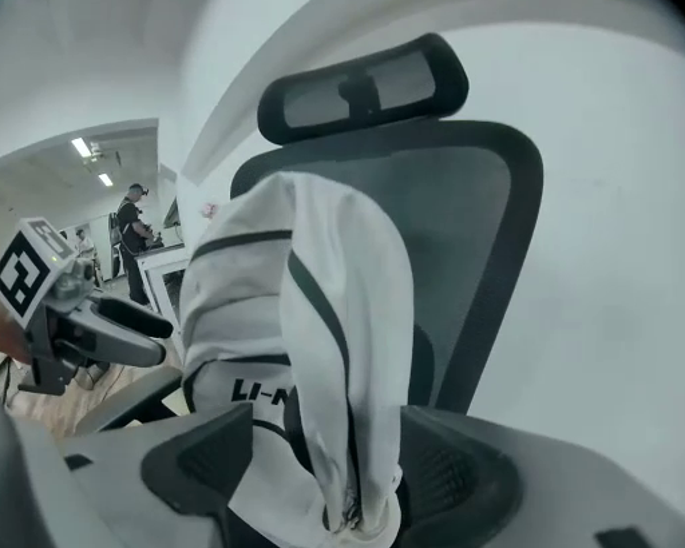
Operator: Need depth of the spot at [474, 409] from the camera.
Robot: 22.0 cm.
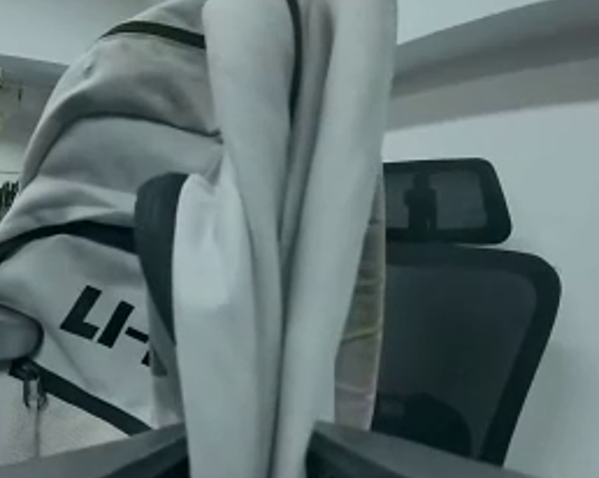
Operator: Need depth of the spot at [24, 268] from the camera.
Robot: 14.9 cm.
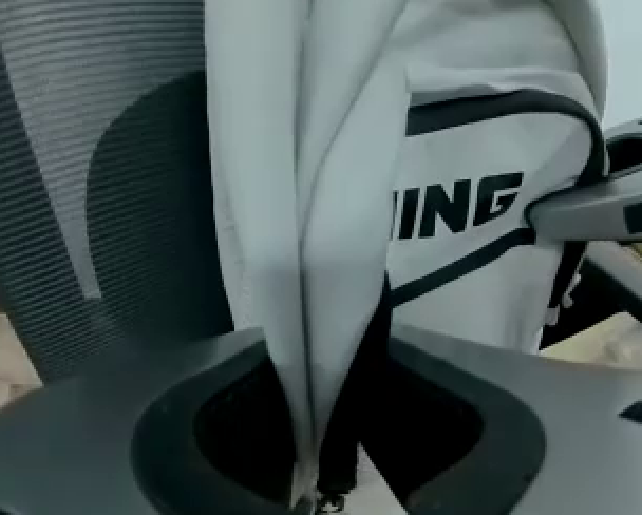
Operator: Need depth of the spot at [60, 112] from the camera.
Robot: 12.3 cm.
